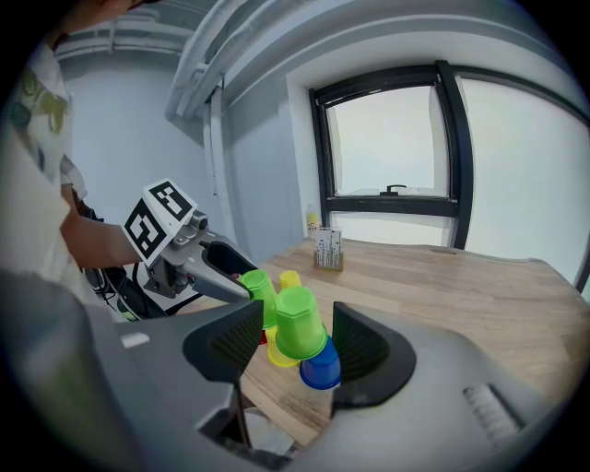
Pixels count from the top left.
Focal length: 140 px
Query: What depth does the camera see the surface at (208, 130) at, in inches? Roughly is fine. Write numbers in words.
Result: Thirty-six inches
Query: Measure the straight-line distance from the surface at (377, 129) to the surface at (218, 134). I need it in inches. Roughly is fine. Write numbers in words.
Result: Forty-six inches
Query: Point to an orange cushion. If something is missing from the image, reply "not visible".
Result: not visible
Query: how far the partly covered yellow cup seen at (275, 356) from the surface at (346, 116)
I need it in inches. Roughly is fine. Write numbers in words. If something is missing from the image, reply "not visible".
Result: Fifty inches
